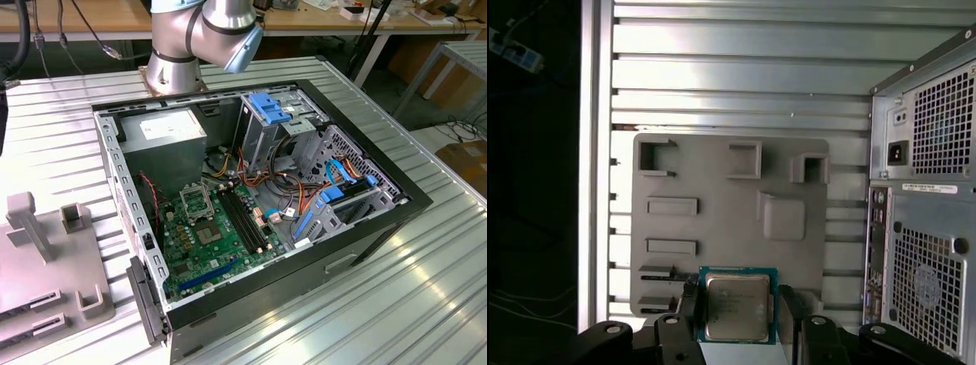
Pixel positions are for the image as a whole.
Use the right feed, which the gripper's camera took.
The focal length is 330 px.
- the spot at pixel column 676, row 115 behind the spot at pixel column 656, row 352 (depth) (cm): 28.1
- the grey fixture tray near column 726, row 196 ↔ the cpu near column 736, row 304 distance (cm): 21.8
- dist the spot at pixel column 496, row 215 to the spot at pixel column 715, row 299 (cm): 137.4
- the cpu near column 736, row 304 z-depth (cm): 15.3
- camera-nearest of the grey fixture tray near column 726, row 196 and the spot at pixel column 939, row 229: spot at pixel column 939, row 229
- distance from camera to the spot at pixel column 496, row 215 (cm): 120.5
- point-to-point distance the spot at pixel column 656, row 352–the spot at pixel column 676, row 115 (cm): 31.1
